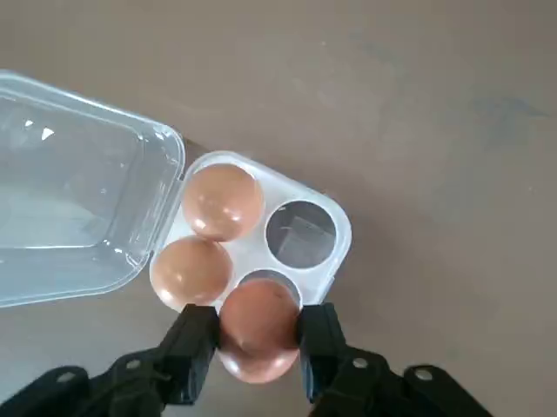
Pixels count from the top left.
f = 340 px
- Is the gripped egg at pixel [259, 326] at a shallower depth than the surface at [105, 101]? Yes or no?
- yes
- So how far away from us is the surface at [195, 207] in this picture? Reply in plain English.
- The camera sees the surface at [195, 207] at a depth of 17.0 cm.
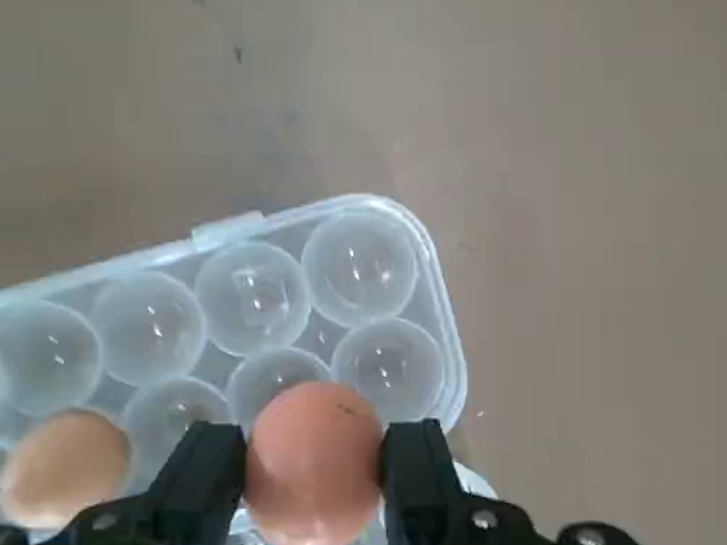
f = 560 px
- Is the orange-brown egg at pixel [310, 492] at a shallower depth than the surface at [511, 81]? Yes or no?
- yes
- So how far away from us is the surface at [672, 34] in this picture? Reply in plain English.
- The camera sees the surface at [672, 34] at a depth of 27.0 cm.
